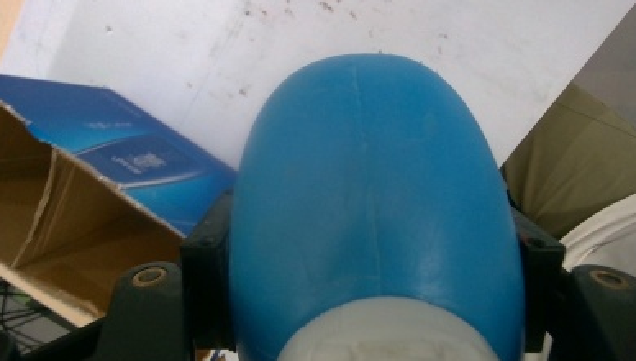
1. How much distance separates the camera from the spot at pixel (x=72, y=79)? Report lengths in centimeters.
Estimated at 39.2 centimeters.
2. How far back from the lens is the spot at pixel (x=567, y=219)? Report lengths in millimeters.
Roughly 456 millimeters from the viewpoint.
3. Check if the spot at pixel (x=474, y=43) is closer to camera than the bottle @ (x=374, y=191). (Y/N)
N
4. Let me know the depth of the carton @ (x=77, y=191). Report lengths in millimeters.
That's 262 millimeters.
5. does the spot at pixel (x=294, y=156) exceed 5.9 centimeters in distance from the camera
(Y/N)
Y
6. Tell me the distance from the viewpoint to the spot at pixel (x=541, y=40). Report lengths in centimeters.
Close to 34.8 centimeters.
